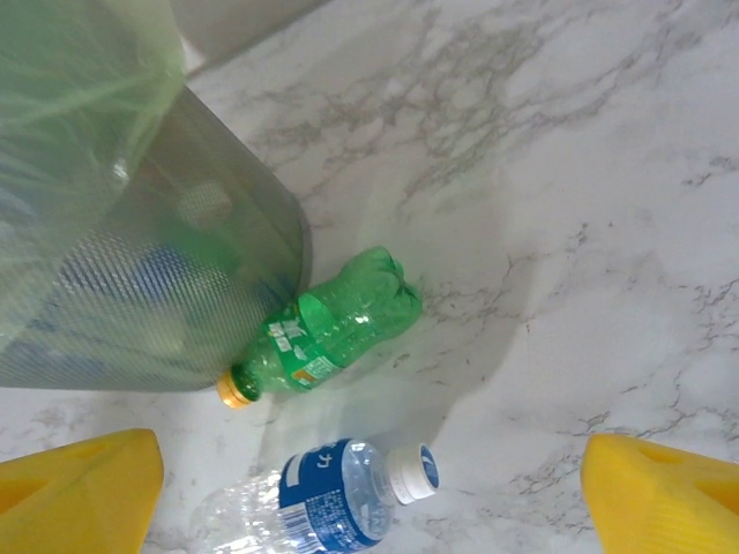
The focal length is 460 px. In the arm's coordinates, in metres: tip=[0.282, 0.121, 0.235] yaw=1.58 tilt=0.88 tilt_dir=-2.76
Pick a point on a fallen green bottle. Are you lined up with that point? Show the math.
Fallen green bottle: pixel (329, 329)
Spot straight below the gripper: (517, 457)
Offset right in the image ≈ -0.102 m
Offset up in the image ≈ 0.078 m
Image right, in the arm's axes = (cos(yaw), sin(yaw)) = (cos(1.58), sin(1.58)) = (-0.009, 1.000)
Image up, in the arm's axes = (-sin(yaw), cos(yaw)) = (-1.000, -0.009)
Move = offset right · image right + offset up · image up = -0.102 · (-0.009, 1.000) + 0.078 · (-1.000, -0.009) = (-0.077, -0.103) m
Goal = tip + move = (0.282, 0.121) + (-0.077, -0.103) = (0.205, 0.018) m
Distance to move = √((-0.077)² + (-0.103)²) = 0.129 m
Lined up (within 0.02 m)? 0.129 ≥ 0.02, so no
